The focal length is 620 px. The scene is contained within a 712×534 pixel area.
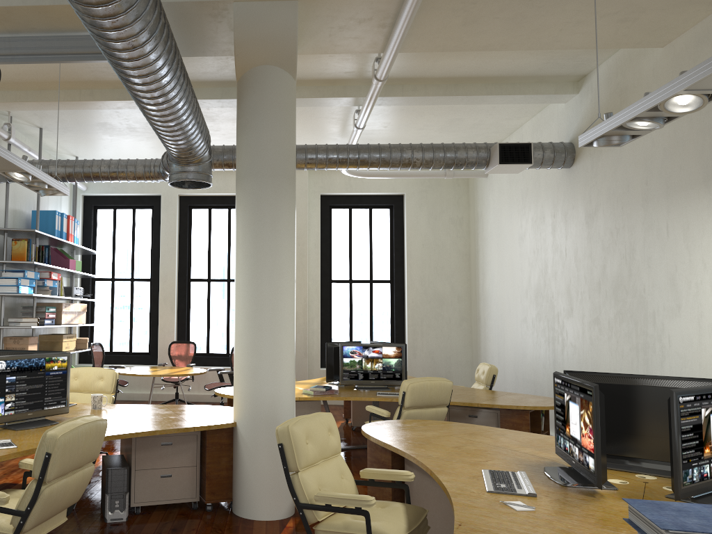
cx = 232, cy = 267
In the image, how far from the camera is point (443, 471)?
11.6 feet

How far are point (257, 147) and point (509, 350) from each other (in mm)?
6352

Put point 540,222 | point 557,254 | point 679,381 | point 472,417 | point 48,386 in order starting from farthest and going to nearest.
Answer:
point 540,222, point 557,254, point 472,417, point 48,386, point 679,381

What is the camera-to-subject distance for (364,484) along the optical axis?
3835 millimetres

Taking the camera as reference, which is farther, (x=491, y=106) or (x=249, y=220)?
(x=491, y=106)

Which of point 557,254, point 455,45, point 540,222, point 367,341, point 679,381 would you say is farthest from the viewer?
point 367,341

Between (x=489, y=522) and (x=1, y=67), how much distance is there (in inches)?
266

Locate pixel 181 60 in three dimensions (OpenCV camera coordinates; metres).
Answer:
(-0.41, -1.64, 4.92)

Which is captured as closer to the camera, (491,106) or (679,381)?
(679,381)

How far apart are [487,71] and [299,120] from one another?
2686mm

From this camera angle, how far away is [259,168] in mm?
5111

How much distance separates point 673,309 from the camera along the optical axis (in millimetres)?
5553

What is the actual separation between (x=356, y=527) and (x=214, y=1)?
399cm

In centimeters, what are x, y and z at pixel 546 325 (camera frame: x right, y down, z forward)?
(415, 78, 816)

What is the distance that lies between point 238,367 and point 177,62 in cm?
247

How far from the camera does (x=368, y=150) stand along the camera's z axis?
759 centimetres

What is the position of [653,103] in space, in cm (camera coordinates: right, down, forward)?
(250, -97, 366)

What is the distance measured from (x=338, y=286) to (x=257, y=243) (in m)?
14.6

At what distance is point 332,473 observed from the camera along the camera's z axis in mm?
3667

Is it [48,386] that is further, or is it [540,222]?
[540,222]

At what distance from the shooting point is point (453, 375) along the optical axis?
37.0 ft

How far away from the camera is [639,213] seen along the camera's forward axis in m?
6.09

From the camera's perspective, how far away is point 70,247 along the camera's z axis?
10.5m
